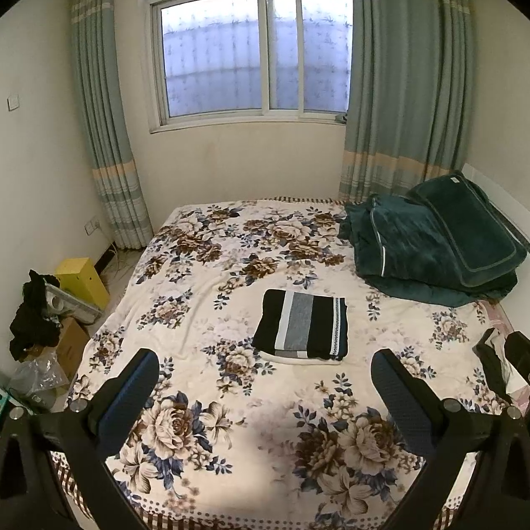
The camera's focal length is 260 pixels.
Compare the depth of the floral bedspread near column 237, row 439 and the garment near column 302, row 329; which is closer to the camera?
floral bedspread

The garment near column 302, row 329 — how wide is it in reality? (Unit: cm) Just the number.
26.3

